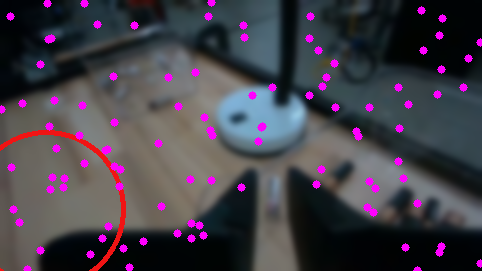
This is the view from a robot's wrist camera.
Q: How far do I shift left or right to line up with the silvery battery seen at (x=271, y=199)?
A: Right 0.019 meters.
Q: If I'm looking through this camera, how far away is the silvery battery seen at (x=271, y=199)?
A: 0.255 meters.
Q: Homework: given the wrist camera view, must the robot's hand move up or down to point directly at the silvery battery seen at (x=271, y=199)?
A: Down.
